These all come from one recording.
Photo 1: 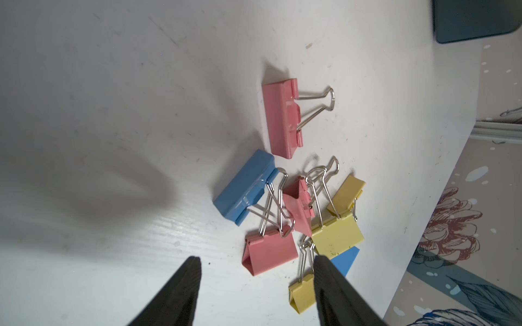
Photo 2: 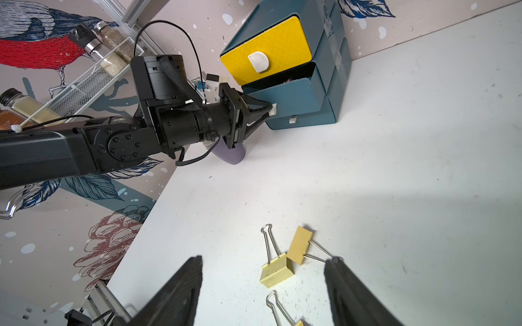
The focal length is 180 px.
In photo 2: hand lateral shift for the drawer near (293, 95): Right by 2 inches.
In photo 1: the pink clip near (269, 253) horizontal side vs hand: Right.
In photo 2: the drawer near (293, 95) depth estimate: 14 inches.
